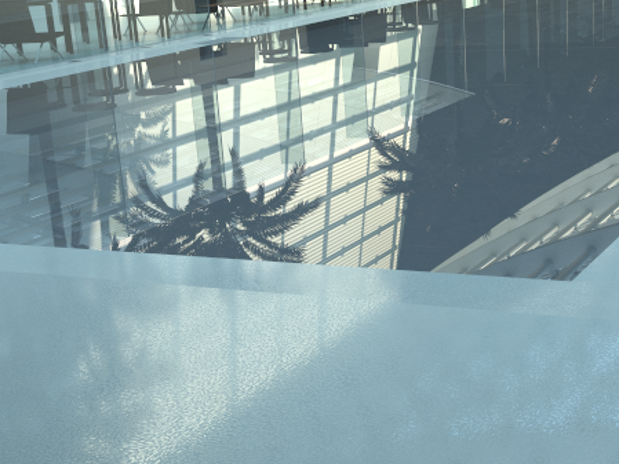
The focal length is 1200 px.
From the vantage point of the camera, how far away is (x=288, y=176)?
7675 mm

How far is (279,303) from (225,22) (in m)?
16.2

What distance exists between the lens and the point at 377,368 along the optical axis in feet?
13.2

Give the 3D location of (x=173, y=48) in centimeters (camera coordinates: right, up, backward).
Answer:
(-200, 266, -1793)

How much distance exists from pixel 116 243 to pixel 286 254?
1019mm

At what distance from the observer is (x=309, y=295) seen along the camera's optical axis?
4.98 meters

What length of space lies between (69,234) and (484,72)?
6.68 m

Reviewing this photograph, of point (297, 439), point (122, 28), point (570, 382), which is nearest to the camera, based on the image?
point (297, 439)

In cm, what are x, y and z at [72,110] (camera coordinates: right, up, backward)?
(-231, 117, -1183)

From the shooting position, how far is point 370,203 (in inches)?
266

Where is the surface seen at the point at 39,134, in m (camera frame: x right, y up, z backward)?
(-2.33, 0.83, -10.42)

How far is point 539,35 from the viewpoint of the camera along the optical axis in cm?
1566

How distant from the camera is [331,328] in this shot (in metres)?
4.47

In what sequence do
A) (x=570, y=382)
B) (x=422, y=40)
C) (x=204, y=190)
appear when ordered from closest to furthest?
(x=570, y=382) → (x=204, y=190) → (x=422, y=40)

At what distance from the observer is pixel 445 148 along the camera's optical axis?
8.26 meters

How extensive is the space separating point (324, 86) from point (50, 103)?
9.33 feet

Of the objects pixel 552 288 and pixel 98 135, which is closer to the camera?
pixel 552 288

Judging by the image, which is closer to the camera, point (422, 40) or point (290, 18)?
point (422, 40)

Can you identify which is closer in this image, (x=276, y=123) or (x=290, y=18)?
(x=276, y=123)

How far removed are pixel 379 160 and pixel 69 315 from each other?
11.6 feet

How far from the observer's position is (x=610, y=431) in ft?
11.1

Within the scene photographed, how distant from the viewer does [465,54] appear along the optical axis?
14.1 meters

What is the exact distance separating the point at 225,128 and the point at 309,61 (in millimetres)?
5027
